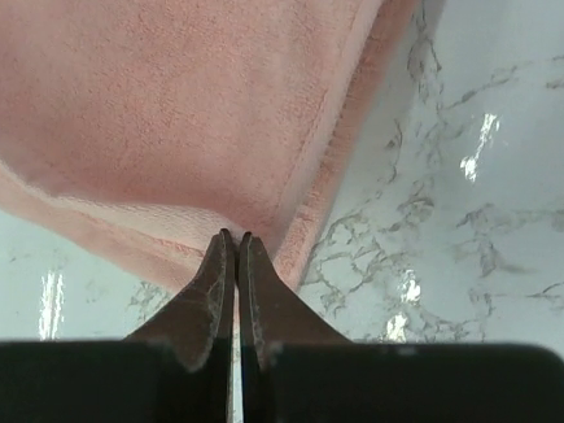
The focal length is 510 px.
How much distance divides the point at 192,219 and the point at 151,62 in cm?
6.7

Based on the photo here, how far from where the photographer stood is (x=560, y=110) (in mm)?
176

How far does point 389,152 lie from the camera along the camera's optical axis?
196 mm

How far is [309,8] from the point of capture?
18.1 centimetres

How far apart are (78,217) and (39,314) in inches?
2.81

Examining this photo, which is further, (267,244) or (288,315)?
(267,244)

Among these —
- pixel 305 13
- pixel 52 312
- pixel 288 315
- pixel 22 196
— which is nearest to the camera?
pixel 288 315

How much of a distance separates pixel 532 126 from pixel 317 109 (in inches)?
2.95

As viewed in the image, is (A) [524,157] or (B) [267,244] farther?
(B) [267,244]

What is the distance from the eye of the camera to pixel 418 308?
0.697 feet

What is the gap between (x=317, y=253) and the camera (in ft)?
0.714

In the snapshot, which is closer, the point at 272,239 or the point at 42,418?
the point at 42,418

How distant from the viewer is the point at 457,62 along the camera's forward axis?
17.9cm

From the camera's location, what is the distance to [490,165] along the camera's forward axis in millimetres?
188

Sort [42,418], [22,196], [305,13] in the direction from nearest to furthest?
[42,418]
[305,13]
[22,196]

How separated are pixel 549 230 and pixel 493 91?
0.054 meters

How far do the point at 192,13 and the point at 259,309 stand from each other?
5.59 inches

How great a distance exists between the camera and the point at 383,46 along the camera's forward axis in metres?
0.183

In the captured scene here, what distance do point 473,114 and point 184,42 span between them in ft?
0.371

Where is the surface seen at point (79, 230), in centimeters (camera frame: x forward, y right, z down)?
(24.8, -10.1, 1.0)

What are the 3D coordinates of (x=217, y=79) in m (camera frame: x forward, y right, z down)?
(0.198, -0.026, -0.052)

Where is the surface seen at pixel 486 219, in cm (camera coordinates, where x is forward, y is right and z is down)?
(19.4, 7.6, 0.3)

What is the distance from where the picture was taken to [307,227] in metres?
0.214
